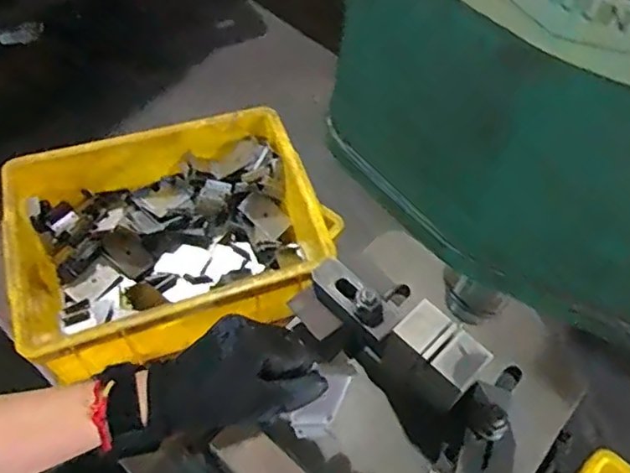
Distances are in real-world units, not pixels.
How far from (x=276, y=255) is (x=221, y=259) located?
0.07 m

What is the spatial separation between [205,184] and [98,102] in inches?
16.73

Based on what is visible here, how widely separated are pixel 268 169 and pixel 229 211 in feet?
0.25

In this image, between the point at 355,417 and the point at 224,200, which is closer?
the point at 355,417

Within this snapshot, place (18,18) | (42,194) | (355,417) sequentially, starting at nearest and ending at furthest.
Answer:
(355,417) < (42,194) < (18,18)

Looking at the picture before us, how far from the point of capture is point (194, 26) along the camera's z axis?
45.29 inches

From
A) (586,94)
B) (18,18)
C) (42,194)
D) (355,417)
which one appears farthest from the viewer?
(18,18)

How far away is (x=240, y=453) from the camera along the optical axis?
0.70 meters

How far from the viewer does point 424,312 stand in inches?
18.47

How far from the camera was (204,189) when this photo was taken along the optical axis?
0.75 m

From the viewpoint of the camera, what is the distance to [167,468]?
2.378 ft

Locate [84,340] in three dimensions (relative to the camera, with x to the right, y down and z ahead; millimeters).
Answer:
(-224, 101, 582)

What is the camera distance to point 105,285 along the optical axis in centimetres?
73.9

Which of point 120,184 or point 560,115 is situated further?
point 120,184

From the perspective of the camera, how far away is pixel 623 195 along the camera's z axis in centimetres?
15.6

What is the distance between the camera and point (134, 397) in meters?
0.39

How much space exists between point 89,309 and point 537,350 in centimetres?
50.1

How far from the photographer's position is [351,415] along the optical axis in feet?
1.71

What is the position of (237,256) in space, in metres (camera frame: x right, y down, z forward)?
(-0.100, 0.026, 0.768)

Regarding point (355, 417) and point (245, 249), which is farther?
point (245, 249)

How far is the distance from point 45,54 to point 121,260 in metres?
0.50

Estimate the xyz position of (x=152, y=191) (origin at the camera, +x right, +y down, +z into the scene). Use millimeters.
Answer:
(-212, -58, 775)

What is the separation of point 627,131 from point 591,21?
0.03m
